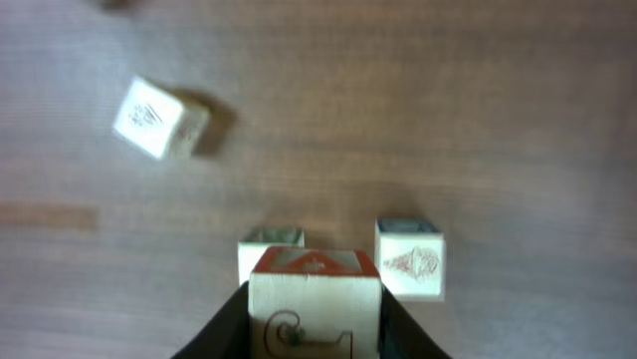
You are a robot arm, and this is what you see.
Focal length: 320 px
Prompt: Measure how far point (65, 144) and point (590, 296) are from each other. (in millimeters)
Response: Going straight from point (65, 144) to point (590, 296) covers 318mm.

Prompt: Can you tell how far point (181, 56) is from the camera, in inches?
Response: The camera sees point (181, 56) at a depth of 7.3in.

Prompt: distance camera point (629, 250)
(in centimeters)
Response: Point (629, 250) is at a depth of 17.0cm.

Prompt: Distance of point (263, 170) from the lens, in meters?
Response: The estimated depth of point (263, 170) from the camera is 0.187m.

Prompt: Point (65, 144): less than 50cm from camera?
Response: Yes

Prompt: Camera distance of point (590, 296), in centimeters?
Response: From the viewpoint of this photo, point (590, 296) is 17.4cm away.

